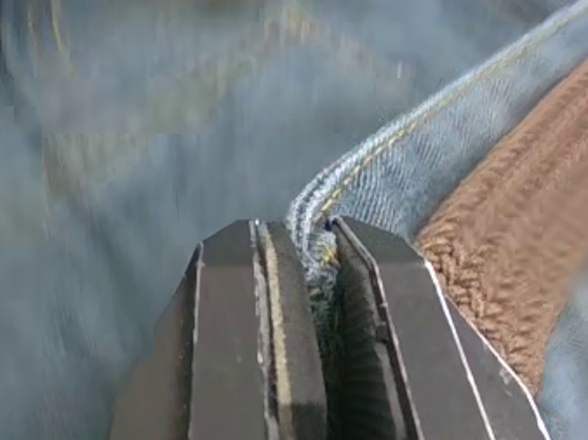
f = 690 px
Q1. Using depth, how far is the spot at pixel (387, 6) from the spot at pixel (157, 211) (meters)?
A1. about 0.094m

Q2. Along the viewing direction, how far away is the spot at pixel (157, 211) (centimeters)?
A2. about 11.4cm

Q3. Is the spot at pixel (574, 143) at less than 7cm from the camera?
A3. no

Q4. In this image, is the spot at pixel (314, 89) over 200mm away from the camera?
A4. no

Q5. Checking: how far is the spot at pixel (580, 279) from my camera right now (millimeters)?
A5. about 123mm

